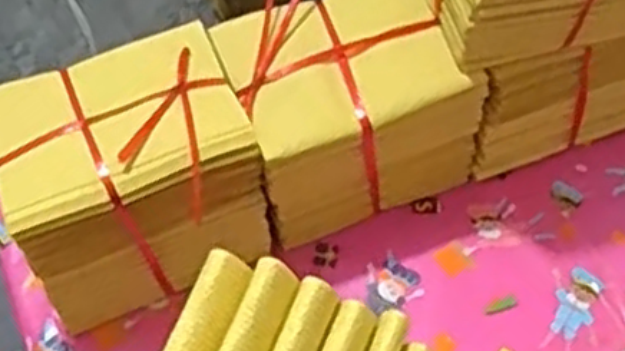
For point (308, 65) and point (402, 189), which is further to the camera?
point (402, 189)

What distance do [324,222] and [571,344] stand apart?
199 mm

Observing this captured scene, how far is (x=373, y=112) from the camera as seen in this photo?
2.087 feet

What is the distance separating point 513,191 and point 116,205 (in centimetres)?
32.0

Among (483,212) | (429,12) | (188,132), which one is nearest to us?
(188,132)

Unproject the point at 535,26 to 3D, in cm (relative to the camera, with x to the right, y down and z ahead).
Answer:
(14.4, -9.6, 61.6)

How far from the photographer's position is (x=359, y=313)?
11.43 inches

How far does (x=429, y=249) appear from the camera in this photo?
0.726 metres

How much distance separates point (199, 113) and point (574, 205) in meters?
0.314

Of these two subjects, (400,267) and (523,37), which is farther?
(400,267)

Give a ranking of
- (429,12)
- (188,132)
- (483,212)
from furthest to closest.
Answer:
(483,212) > (429,12) > (188,132)

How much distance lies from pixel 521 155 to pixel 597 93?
2.90 inches

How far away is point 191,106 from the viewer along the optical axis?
614mm

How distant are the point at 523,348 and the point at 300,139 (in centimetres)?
22.7

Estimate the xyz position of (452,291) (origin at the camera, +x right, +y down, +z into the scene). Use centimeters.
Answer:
(10.4, 8.6, 70.9)

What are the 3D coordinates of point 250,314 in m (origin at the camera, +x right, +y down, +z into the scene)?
(-0.018, 0.040, 0.278)

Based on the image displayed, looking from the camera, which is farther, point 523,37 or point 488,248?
point 488,248

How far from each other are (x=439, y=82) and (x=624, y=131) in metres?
0.218

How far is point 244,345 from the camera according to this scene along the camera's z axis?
275 mm

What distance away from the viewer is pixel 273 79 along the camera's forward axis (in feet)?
2.122

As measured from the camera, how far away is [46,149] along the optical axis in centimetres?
61.1

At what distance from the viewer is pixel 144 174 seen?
0.592 m

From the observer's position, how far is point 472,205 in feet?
2.441
